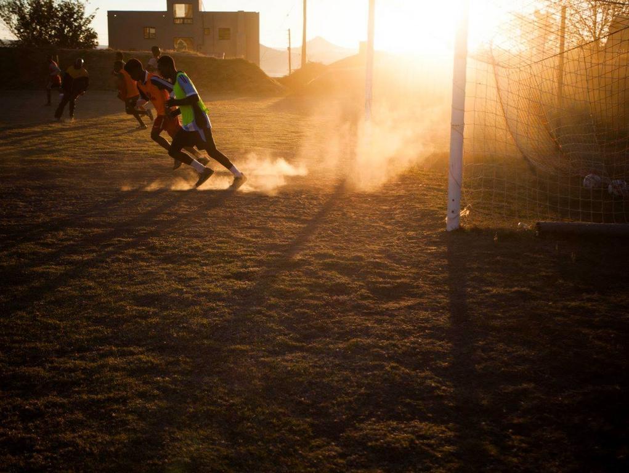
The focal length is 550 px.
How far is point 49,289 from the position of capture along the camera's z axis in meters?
4.79

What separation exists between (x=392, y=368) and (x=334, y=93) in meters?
34.0

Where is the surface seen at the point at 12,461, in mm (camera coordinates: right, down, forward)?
(-1463, 1089, 2664)

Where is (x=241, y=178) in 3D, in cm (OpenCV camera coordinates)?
(-117, -93, 887)

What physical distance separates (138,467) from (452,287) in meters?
3.12

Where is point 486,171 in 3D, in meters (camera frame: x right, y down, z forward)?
(3.11, -1.17, 9.93)

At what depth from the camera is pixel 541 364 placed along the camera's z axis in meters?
3.54

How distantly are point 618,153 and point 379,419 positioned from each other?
8265 millimetres

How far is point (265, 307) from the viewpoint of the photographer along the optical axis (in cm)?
444

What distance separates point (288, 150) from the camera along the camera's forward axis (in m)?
12.8

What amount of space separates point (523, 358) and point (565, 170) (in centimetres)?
697

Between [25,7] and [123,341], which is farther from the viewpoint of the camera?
[25,7]

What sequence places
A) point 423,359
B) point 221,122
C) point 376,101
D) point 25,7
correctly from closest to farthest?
1. point 423,359
2. point 221,122
3. point 376,101
4. point 25,7

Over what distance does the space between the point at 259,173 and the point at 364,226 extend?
3725 millimetres

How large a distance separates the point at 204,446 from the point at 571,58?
8934mm

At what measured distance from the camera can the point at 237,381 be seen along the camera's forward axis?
335 cm

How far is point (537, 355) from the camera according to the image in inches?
144

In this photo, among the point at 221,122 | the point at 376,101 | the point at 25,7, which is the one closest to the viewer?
the point at 221,122

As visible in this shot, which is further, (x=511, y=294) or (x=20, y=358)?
(x=511, y=294)

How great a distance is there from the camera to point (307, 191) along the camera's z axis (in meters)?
8.62

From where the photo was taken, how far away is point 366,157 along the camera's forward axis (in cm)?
1202

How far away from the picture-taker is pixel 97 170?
394 inches

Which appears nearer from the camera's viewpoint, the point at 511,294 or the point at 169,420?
the point at 169,420
